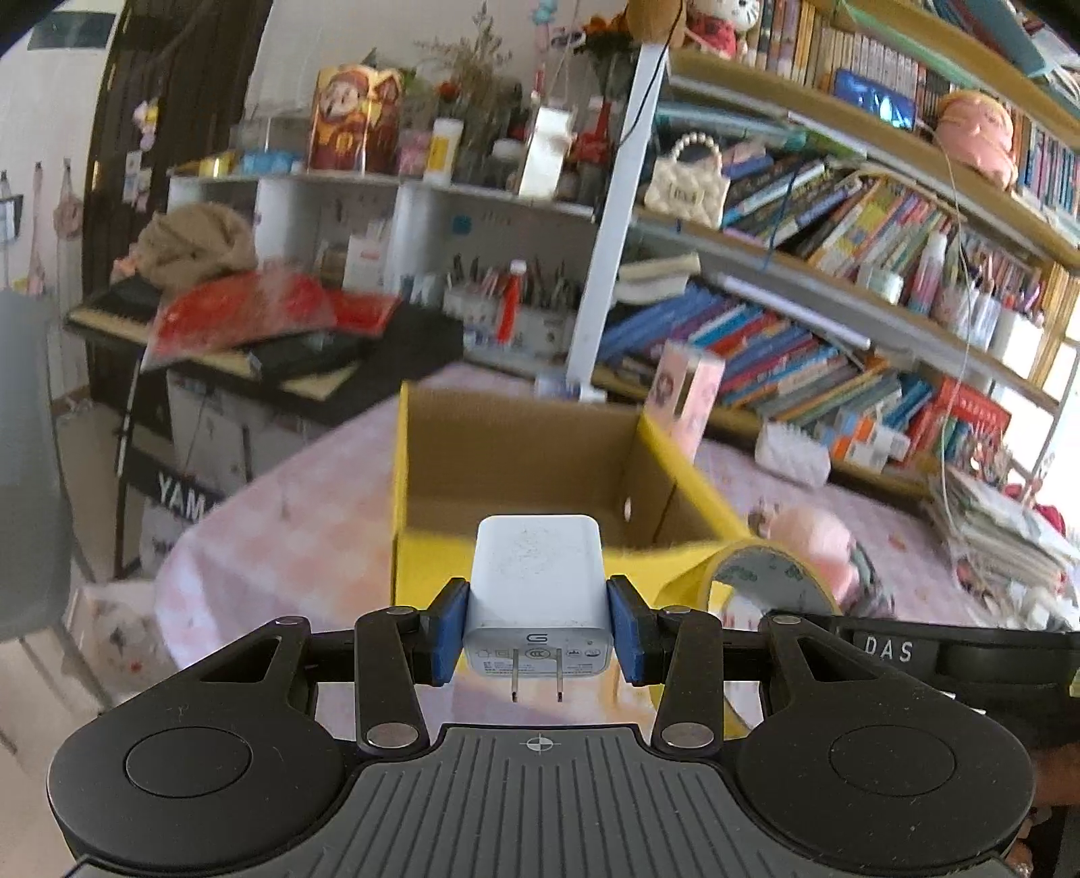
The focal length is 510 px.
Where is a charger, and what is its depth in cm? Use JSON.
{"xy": [538, 617], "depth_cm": 12.3}
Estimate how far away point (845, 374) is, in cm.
77.5
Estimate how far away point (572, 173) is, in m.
0.773
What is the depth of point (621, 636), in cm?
10.9
